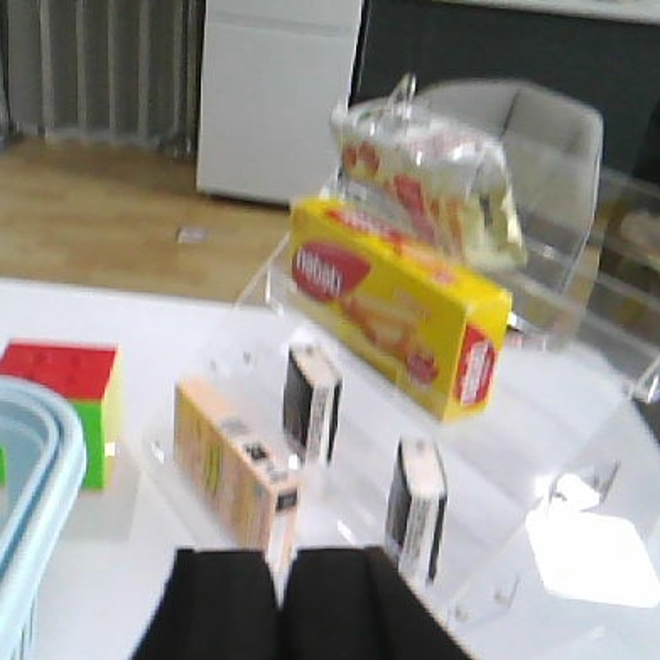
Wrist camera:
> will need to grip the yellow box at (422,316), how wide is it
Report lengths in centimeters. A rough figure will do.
9
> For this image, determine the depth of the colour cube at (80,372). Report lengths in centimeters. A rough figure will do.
64
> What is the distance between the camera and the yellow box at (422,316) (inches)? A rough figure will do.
20
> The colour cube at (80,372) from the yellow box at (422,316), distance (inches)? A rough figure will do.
11
